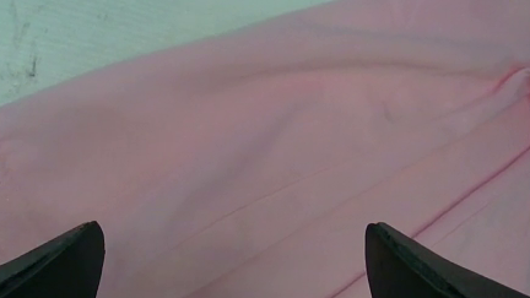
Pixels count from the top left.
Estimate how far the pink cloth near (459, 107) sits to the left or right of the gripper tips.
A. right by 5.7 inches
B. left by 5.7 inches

A.

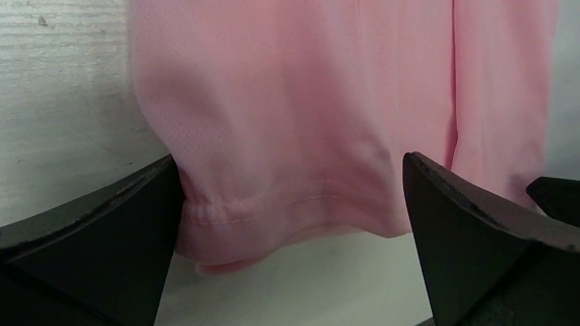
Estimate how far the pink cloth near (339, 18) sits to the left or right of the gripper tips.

right by 0.7 inches

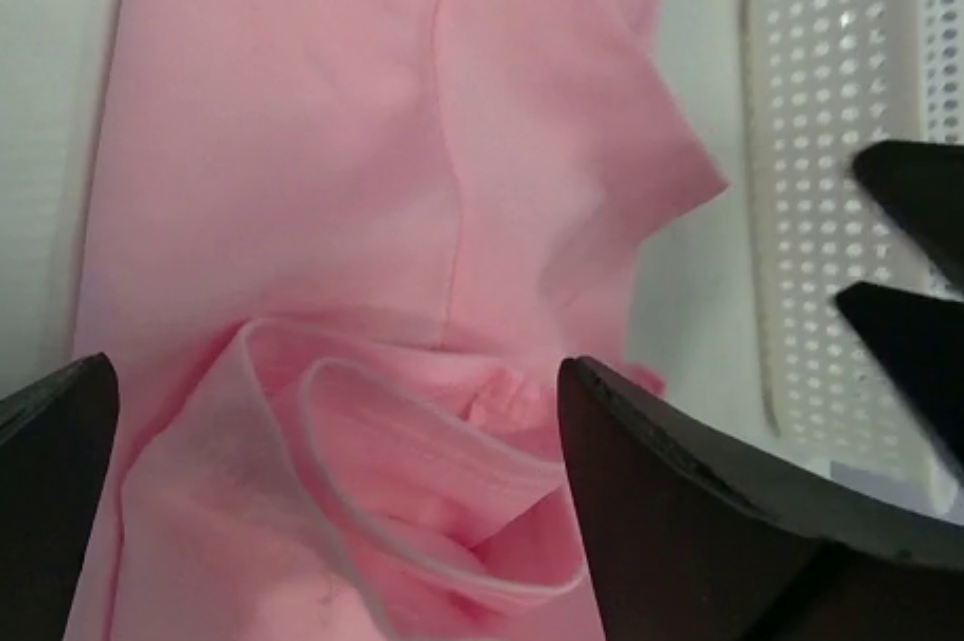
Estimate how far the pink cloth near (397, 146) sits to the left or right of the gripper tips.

right by 0.5 inches

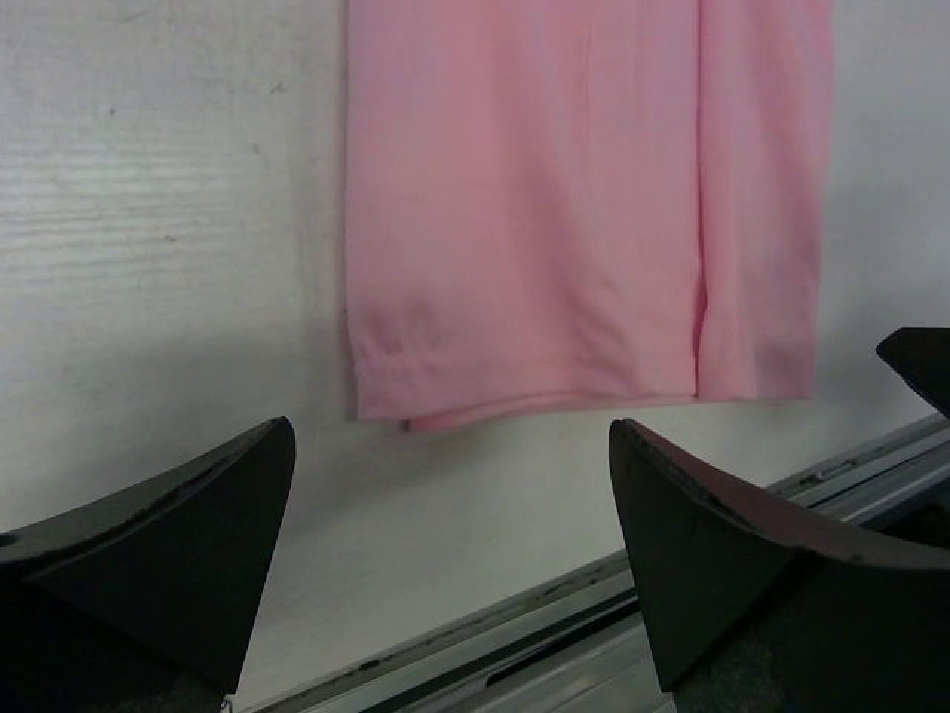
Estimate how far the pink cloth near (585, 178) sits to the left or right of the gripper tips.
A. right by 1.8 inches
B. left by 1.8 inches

A.

